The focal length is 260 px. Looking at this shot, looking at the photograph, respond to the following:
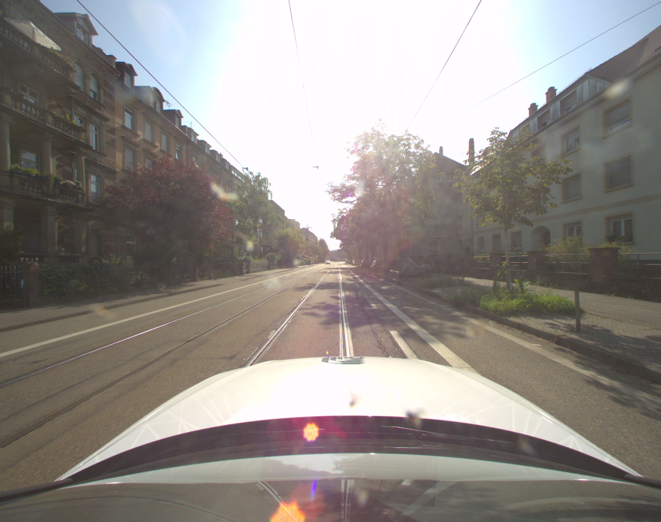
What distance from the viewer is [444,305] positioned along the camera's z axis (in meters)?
8.49

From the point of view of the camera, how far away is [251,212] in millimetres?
35102

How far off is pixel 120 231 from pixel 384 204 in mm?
22708

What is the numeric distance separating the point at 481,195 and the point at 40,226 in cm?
2249

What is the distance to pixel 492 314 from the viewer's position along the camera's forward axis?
662cm

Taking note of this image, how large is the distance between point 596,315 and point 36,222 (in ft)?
81.6

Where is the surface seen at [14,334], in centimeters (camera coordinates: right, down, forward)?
(-727, 166, 628)

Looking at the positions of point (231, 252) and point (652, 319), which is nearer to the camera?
point (652, 319)

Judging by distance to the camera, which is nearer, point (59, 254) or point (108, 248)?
point (59, 254)

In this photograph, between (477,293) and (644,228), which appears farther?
(644,228)

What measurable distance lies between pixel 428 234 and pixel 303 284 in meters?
21.5

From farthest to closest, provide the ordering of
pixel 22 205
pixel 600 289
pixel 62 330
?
pixel 22 205, pixel 600 289, pixel 62 330

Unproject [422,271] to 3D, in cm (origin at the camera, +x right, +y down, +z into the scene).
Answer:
(581, 62, 1616)

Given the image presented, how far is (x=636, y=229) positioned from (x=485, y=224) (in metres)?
10.8

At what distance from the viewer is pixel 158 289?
576 inches

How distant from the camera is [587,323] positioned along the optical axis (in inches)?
214

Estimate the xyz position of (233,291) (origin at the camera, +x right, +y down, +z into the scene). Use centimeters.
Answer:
(-501, 155, 1380)

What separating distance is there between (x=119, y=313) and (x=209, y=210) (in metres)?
10.8

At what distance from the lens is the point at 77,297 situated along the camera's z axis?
11.3 m

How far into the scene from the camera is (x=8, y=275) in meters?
9.42

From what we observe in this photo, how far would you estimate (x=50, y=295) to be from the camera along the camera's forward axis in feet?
33.3

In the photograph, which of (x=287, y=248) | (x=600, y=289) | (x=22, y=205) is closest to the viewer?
(x=600, y=289)

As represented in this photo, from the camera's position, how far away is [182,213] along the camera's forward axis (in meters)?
16.8
